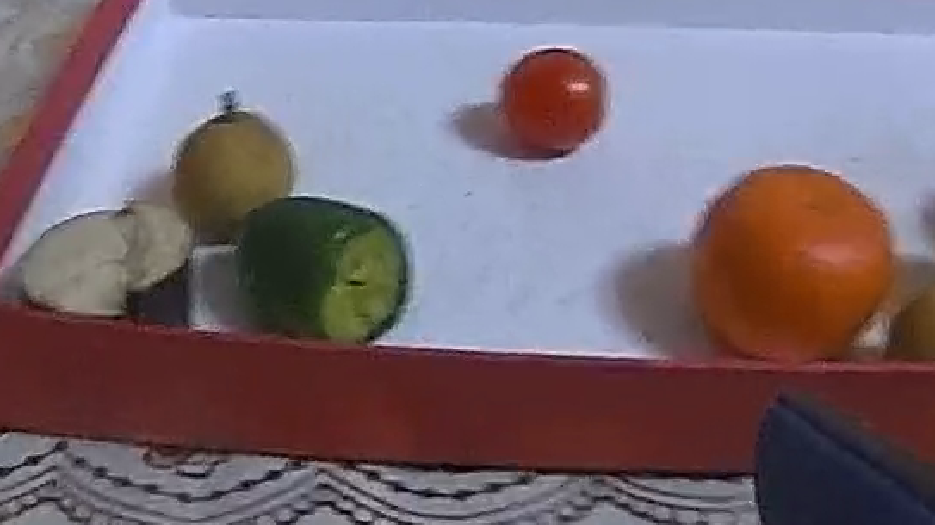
Which direction, right or left, would a robot push the red-rimmed white tray near (891,61) to get it to the green chunk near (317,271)? Answer in JSON.
Answer: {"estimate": "left"}
Answer right or left: where is the red cherry tomato near (557,98) relative to the red-rimmed white tray near (891,61) in the photo? Answer in JSON.
Answer: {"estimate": "left"}
Please say whether the red cherry tomato near (557,98) is too wide for gripper fingers that open to 10 mm. Answer in JSON.
Answer: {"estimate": true}
